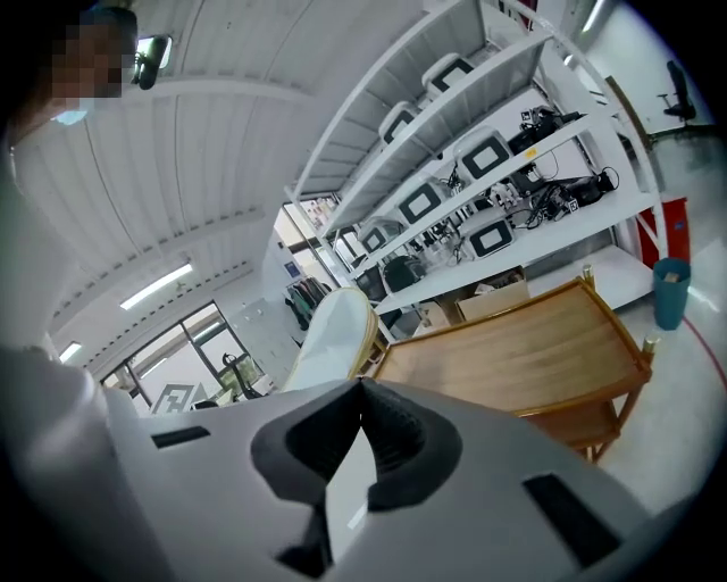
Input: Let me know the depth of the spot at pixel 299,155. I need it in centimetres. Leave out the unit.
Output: 168.9
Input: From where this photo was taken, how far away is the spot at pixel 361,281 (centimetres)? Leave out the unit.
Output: 200.2
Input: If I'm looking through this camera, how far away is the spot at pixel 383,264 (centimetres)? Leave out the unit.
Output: 180.4
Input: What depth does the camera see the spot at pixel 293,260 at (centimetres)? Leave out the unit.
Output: 461.9
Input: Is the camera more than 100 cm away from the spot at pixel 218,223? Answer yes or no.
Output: yes
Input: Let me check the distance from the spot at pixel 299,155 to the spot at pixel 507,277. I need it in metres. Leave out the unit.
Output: 2.464
